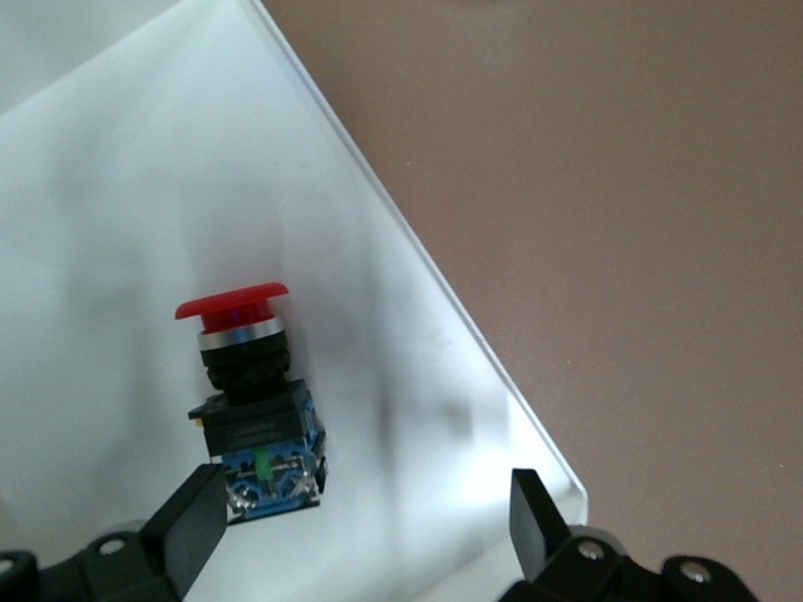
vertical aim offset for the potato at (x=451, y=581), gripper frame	Potato not visible
